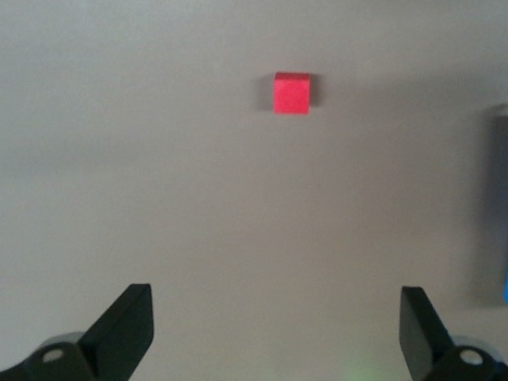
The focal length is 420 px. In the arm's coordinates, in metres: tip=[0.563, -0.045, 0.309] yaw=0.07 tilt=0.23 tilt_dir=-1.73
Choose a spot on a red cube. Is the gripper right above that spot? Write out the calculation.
Red cube: at (292, 86)
Going straight down, the gripper lands at: (308, 126)
Offset right in the image ≈ -0.014 m
Offset up in the image ≈ 0.047 m
Image right, in the arm's axes = (cos(yaw), sin(yaw)) = (cos(0.07), sin(0.07)) = (0.998, 0.070)
Image up, in the arm's axes = (-sin(yaw), cos(yaw)) = (-0.070, 0.998)
Move = offset right · image right + offset up · image up = -0.014 · (0.998, 0.070) + 0.047 · (-0.070, 0.998) = (-0.017, 0.046) m
Goal = tip + move = (0.563, -0.045) + (-0.017, 0.046) = (0.546, 0.001) m
Distance to move = √((-0.017)² + 0.046²) = 0.049 m
Lined up (within 0.02 m)? 0.049 ≥ 0.02, so no
